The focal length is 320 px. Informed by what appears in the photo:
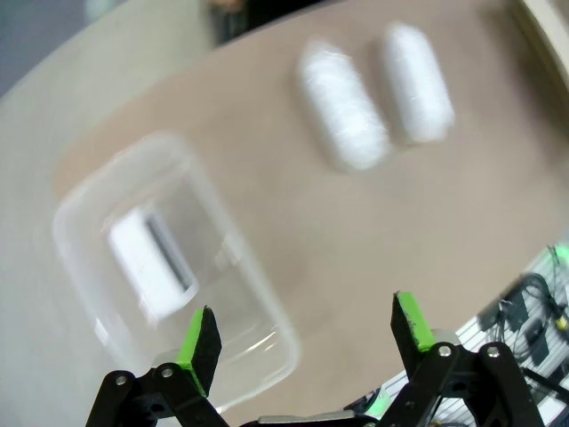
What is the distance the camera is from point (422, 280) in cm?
47.0

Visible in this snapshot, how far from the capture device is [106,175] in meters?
0.33

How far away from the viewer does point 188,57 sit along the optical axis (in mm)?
1244

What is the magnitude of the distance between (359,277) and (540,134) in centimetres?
47.2

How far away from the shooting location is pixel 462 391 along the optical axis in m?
0.09

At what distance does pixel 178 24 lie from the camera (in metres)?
1.24

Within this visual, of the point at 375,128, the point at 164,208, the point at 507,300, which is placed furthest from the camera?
the point at 507,300

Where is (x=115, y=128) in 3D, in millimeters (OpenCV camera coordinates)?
(-259, -136, 435)

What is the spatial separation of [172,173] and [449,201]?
16.82 inches

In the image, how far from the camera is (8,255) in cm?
121.0

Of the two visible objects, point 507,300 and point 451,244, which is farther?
point 507,300

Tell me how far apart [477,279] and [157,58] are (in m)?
1.43

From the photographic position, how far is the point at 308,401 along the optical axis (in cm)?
46.3

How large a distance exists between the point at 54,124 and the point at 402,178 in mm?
1522

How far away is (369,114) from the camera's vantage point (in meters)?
0.38

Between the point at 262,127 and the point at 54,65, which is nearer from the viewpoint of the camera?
the point at 262,127

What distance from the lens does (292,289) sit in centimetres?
45.8

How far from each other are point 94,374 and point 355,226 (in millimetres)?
1498

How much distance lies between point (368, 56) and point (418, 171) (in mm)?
198

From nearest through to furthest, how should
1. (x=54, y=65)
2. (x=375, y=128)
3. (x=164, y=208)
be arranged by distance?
(x=375, y=128) < (x=164, y=208) < (x=54, y=65)

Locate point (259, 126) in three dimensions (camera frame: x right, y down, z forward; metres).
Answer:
(-0.036, -0.130, 0.449)

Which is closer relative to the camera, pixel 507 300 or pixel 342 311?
pixel 342 311

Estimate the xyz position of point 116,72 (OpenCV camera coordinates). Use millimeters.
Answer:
(-761, -659, 1226)
